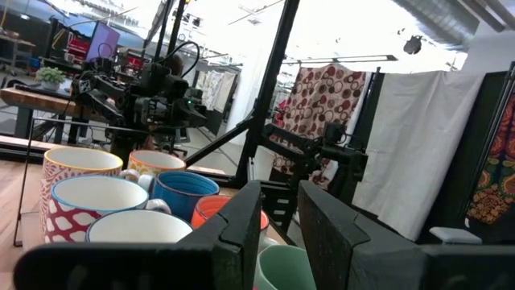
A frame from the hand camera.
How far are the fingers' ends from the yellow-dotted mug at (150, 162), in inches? 13.0 inches
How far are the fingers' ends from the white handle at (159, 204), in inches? 8.9 inches
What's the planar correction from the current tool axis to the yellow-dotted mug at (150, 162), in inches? left 6.8 inches / down 3.9 inches
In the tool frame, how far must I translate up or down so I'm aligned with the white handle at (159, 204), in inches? down 4.2 inches
